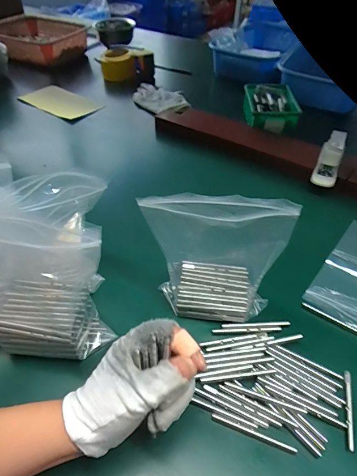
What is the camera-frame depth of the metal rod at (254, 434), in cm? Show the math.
Opposite edges: (211, 416), (297, 452)
Real size parallel to the image plane ≈ 8.7 cm
Size in pixels = √((297 − 211)² + (452 − 416)²) = 93 px
Focal length ≈ 330 px
Distance = focal length × real size ÷ size in pixels = 330 × 8.7 ÷ 93 = 30.9 cm
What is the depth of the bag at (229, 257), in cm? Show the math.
Opposite edges: (138, 206), (302, 206)
Real size parallel to the image plane ≈ 17.4 cm
Size in pixels = 302 − 138 = 164 px
Distance = focal length × real size ÷ size in pixels = 330 × 17.4 ÷ 164 = 35.0 cm
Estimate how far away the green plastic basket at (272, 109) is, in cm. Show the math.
Opposite edges: (242, 108), (301, 109)
Real size parallel to the image plane ≈ 12.5 cm
Size in pixels = √((301 − 242)² + (109 − 108)²) = 59 px
Distance = focal length × real size ÷ size in pixels = 330 × 12.5 ÷ 59 = 69.9 cm
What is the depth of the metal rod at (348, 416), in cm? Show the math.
Opposite edges: (347, 371), (351, 452)
Real size parallel to the image plane ≈ 7.8 cm
Size in pixels = √((351 − 347)² + (452 − 371)²) = 81 px
Distance = focal length × real size ÷ size in pixels = 330 × 7.8 ÷ 81 = 31.8 cm
